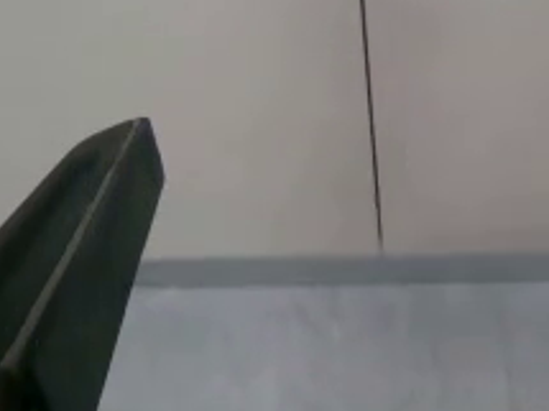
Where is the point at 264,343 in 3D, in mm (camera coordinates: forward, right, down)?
(898, -8, 148)

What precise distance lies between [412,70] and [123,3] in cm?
22.1

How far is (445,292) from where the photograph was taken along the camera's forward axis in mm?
904

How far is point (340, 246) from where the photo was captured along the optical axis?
801 mm

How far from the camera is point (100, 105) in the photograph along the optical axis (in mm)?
695

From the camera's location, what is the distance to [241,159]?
725 millimetres

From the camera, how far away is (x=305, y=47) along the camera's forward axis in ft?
2.060

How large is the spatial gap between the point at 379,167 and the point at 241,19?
0.187 metres

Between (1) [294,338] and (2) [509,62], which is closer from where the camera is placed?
(2) [509,62]

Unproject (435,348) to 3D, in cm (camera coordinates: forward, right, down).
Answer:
(85.5, 17.1, 15.1)

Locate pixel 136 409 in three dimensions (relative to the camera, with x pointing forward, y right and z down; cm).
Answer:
(86.7, -13.6, 20.7)

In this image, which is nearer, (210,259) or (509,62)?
(509,62)

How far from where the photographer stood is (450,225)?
767 mm

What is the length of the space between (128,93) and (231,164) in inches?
4.27

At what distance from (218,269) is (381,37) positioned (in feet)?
1.314

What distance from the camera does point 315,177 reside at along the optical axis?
0.733 metres

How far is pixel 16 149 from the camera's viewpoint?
74.1 centimetres

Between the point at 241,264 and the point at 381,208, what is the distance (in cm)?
22.0

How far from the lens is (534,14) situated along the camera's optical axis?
0.582 metres

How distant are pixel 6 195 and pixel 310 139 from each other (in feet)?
0.955
